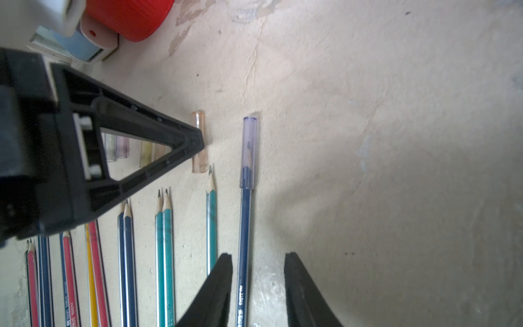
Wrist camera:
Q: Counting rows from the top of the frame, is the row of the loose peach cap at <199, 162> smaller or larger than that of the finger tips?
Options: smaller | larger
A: smaller
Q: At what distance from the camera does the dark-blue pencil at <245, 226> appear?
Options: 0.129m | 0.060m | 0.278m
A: 0.129m
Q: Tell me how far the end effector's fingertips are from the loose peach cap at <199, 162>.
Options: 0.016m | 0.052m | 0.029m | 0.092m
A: 0.092m
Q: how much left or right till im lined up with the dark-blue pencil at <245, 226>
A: 0.010m to the left
